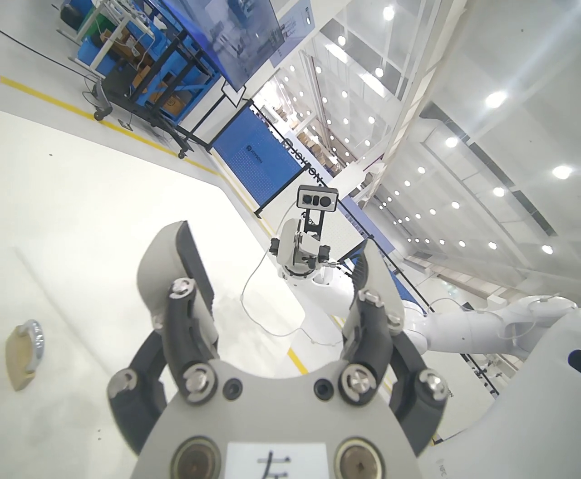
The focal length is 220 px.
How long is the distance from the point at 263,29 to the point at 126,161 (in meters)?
2.550

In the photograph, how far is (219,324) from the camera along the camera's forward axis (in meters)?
0.397

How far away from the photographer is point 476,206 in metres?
4.862

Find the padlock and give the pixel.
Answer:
(22, 353)

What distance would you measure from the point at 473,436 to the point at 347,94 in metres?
6.732

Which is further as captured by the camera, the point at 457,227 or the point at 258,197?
the point at 457,227

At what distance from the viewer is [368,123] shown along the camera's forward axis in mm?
5637

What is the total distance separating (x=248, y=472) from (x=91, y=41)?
3.626m

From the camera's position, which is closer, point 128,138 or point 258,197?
point 128,138

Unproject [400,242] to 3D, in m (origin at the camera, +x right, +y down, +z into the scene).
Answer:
(3.674, 0.102, 6.653)

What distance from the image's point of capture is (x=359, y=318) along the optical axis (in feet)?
0.273

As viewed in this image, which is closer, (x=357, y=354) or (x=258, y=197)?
(x=357, y=354)

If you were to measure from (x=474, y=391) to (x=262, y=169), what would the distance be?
169.29 inches

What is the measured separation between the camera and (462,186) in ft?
16.025

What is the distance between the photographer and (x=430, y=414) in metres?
0.062

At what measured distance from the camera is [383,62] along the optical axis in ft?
13.802

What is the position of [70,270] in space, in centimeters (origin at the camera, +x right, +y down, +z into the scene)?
(-25.5, 3.7, 24.6)

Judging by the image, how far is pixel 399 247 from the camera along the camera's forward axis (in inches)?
260.62
